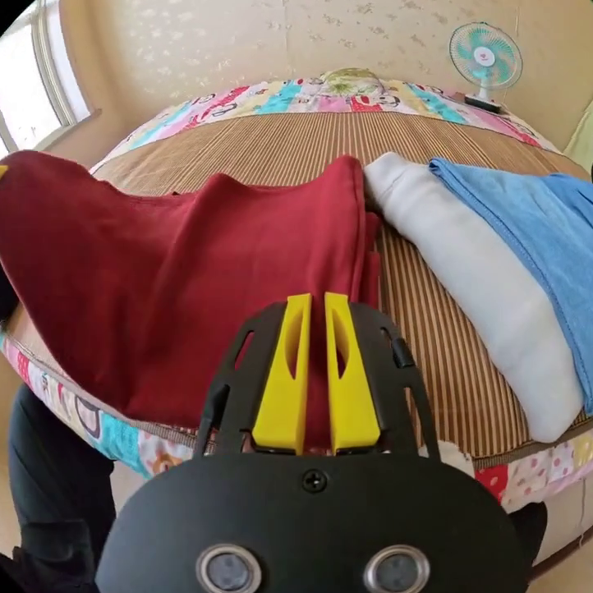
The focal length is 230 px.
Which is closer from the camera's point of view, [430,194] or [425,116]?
[430,194]

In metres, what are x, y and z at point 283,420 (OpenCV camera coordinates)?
(-0.004, 0.037, 0.063)

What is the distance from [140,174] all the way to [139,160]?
15.6cm

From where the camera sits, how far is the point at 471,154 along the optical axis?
339 millimetres

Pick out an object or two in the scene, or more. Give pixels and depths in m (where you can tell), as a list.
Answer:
- striped bamboo mat [428, 346]: 0.161 m
- blue folded garment [568, 255]

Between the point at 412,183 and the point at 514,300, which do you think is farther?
the point at 412,183

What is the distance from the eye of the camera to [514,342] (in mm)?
111

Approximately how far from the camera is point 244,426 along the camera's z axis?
61 millimetres

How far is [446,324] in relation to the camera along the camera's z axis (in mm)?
168

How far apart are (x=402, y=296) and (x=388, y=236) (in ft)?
0.254

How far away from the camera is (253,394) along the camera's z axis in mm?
70

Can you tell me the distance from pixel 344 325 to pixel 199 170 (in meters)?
0.442

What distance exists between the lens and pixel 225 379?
0.247 ft

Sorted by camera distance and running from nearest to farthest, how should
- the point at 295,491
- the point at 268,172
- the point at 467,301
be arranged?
the point at 295,491, the point at 467,301, the point at 268,172

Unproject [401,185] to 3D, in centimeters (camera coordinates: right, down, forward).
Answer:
(10.3, -11.3, 20.2)

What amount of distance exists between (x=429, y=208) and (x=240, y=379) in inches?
7.93

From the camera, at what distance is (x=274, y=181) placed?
0.325 m

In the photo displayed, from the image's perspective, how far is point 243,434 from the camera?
0.195 ft
